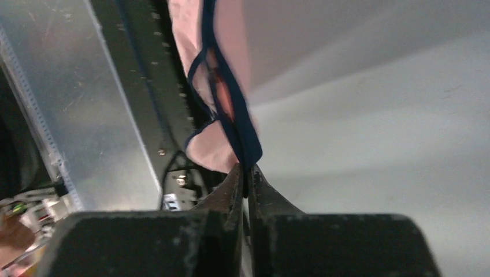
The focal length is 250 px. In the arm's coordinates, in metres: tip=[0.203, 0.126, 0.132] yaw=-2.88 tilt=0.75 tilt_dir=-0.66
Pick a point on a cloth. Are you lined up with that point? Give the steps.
Cloth: pixel (208, 28)
Going straight down, the gripper lands at: (306, 124)
Offset right in the image: about -0.033 m
Offset up in the image: about 0.080 m
Image right, in the arm's axes = (cos(yaw), sin(yaw)) = (cos(-2.88), sin(-2.88)) = (-0.966, -0.259)
Image up, in the arm's axes = (-sin(yaw), cos(yaw)) = (0.259, -0.966)
Move = offset right * image right + offset up * image up = -0.033 * (-0.966, -0.259) + 0.080 * (0.259, -0.966) = (0.053, -0.069) m
Goal = tip + move = (0.203, 0.126) + (0.053, -0.069) = (0.256, 0.057) m
Distance to move = sqrt(0.053^2 + (-0.069)^2) = 0.087 m
Lined up (within 0.02 m)? 0.087 >= 0.02, so no
